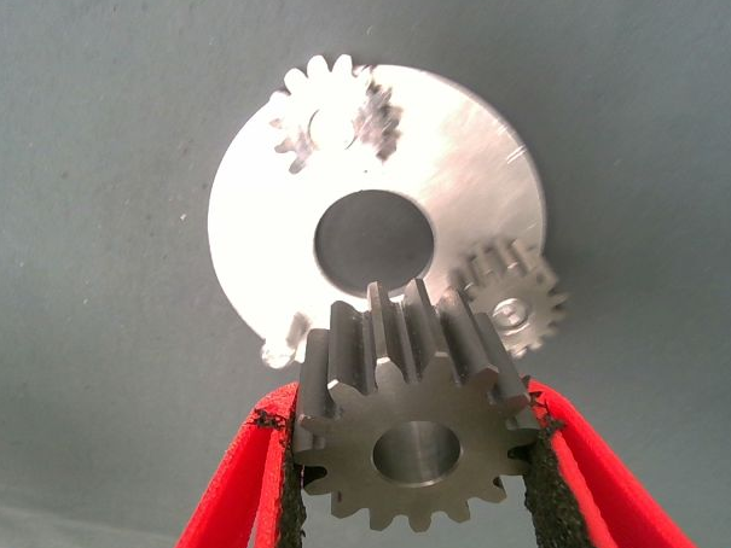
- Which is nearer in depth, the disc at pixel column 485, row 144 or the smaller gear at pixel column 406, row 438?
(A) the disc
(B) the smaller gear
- (B) the smaller gear
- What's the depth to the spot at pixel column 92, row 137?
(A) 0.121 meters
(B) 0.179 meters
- (B) 0.179 meters
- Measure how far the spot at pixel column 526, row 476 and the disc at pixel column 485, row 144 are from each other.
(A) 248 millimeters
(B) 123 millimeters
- (B) 123 millimeters
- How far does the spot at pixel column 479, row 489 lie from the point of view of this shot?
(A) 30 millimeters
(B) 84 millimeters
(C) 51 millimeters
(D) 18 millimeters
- (B) 84 millimeters
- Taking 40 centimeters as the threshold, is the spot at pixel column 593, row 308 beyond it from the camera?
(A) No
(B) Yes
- (A) No
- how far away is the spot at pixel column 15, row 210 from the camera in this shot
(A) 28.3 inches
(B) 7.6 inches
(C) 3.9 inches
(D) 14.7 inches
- (B) 7.6 inches
